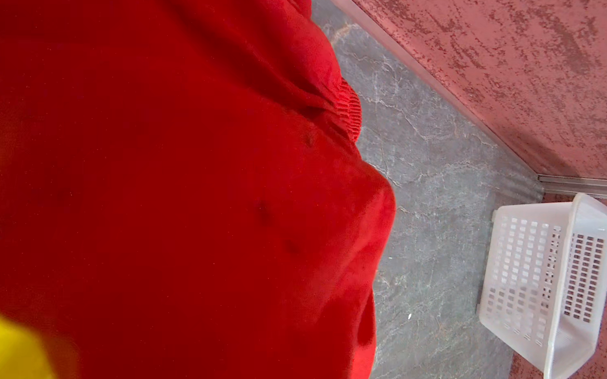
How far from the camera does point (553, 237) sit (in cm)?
44.1

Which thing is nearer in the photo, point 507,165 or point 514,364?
point 507,165

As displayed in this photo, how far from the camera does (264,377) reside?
6.8cm

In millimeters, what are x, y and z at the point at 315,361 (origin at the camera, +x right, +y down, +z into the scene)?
(6, 98, 179)

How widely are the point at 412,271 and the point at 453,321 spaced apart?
161 millimetres

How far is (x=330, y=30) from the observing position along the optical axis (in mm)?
258

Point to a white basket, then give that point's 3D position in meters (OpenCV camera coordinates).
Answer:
(551,290), at (0.341, 0.129, 0.431)

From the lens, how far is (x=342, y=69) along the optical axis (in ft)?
0.895

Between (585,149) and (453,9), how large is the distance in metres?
0.419

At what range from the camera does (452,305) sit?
1.562 feet

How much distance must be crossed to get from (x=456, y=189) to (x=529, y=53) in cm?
19.0

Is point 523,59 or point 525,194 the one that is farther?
point 525,194

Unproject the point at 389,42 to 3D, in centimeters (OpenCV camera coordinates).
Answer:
(9.6, -15.6, 31.1)

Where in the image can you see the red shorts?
(164, 180)

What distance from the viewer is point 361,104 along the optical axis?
0.970 feet

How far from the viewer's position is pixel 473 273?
0.511m

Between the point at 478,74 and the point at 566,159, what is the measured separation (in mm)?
359

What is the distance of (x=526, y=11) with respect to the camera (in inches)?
10.17

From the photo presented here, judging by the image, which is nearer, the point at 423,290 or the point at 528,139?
the point at 423,290
